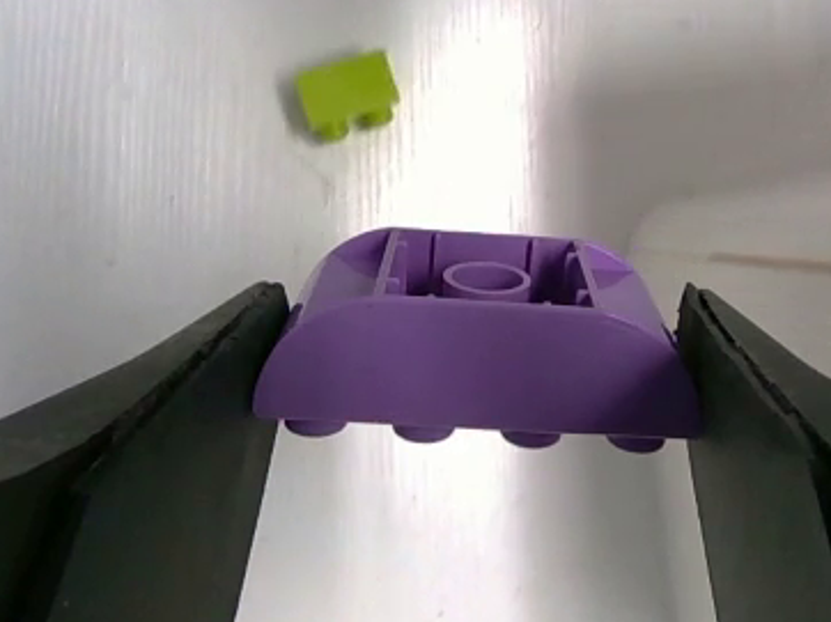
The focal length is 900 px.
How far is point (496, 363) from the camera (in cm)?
12.3
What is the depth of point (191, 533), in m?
0.105
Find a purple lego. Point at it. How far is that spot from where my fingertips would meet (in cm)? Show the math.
Where the fingertips would meet: at (485, 308), depth ≈ 14.9 cm
Purple lego: at (428, 333), depth ≈ 12.2 cm
Forward = object depth − fingertip depth = 12.2 − 14.9 = -2.7 cm
Right of the fingertips ≈ -0.7 cm
Down from the fingertips ≈ 0.0 cm
Straight-line distance = √(forward² + right² + down²) = √((-2.7)² + (-0.7)² + 0.0²) = 2.8 cm
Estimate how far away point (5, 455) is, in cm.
7.8
